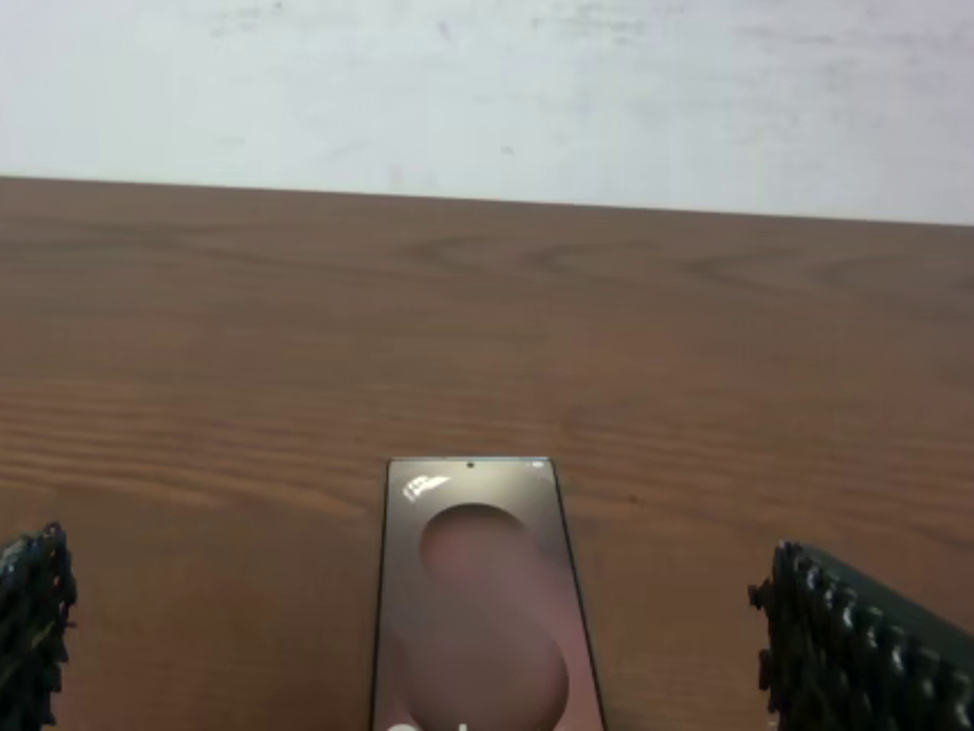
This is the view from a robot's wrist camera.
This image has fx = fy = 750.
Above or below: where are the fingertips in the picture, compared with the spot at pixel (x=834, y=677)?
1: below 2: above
2

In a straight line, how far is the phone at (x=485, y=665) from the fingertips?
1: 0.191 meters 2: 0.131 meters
1

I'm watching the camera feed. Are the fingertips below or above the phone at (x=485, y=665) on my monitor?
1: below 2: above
2

